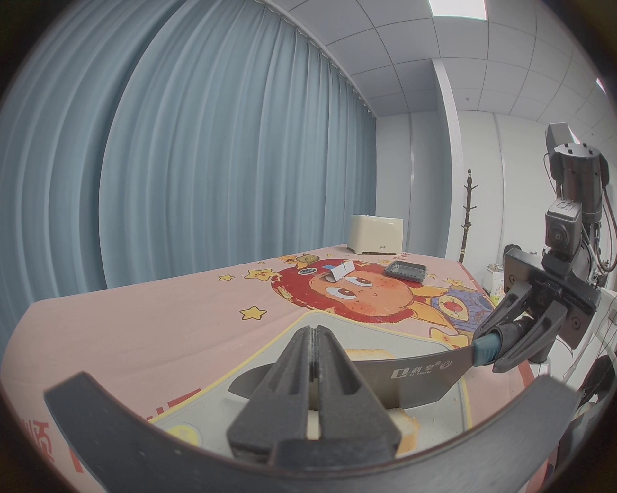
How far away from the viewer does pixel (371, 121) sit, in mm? 2294 millimetres
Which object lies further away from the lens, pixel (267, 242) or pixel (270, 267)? Pixel (267, 242)
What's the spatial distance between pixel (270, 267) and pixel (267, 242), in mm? 729 millimetres
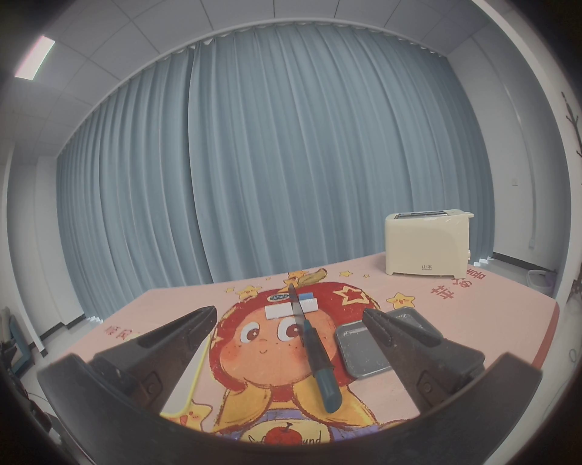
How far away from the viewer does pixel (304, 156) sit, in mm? 961 millimetres
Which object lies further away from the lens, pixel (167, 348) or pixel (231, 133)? Pixel (231, 133)
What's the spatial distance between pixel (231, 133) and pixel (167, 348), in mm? 1218 millimetres
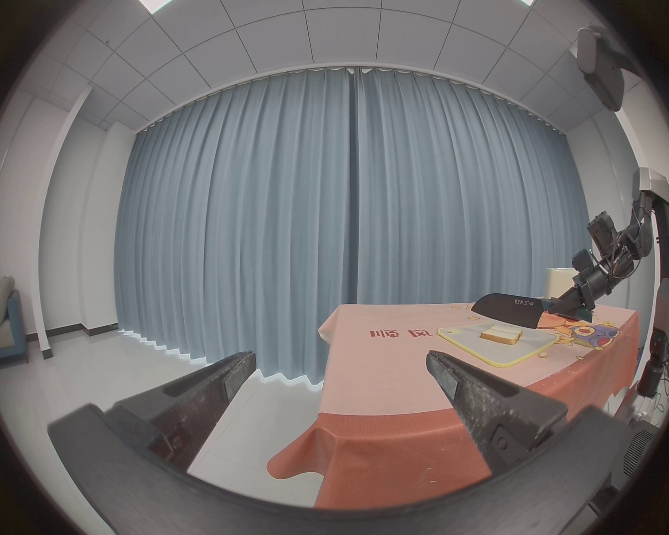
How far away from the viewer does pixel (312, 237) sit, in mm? 1202 millimetres
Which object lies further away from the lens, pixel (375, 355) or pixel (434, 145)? Pixel (434, 145)
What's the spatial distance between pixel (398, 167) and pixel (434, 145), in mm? 379 millimetres
